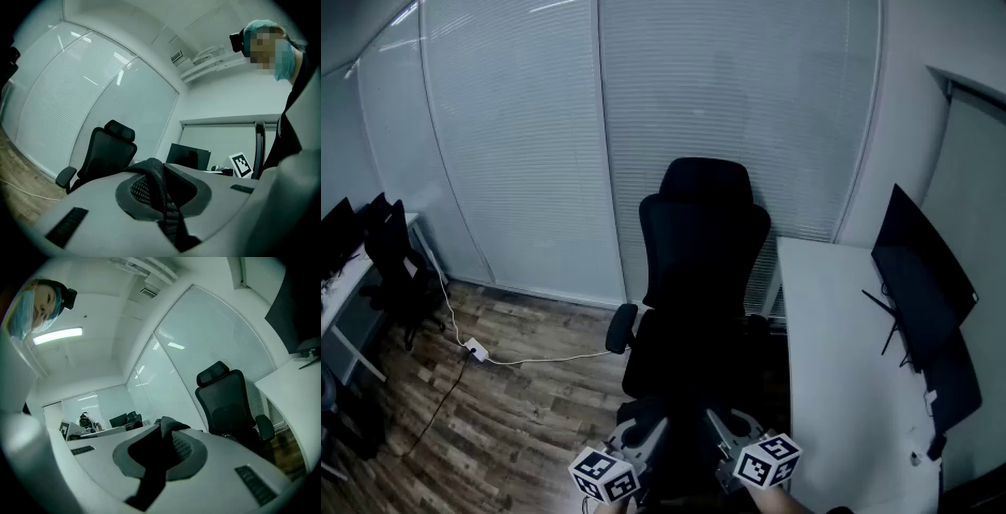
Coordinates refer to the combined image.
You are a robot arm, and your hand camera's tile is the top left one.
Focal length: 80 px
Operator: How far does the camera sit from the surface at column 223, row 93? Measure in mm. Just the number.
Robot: 1142
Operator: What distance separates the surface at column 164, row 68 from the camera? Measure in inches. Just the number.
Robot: 56.5
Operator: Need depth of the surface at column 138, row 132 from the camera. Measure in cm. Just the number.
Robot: 115.8
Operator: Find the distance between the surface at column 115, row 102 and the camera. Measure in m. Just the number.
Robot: 0.950
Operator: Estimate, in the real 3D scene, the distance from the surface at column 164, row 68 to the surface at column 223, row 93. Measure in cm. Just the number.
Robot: 135.2
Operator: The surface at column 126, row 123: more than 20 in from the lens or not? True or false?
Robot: True
